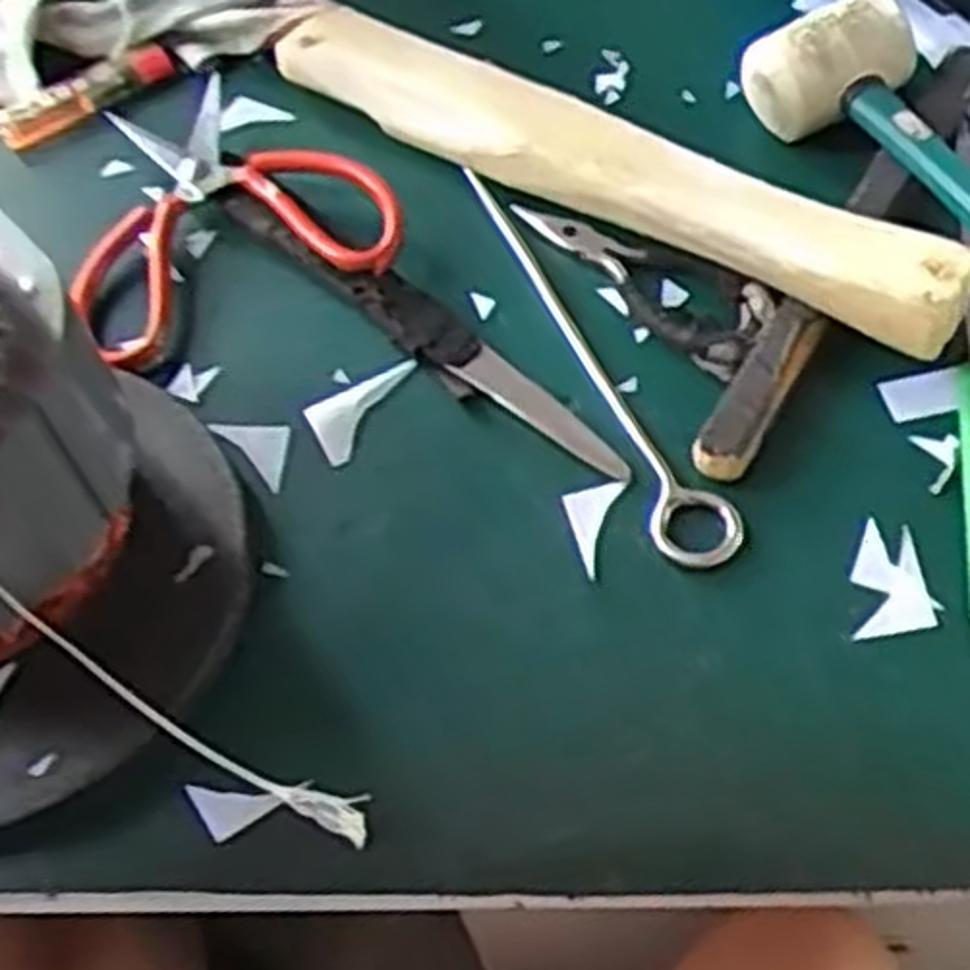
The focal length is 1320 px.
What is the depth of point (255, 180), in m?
0.57
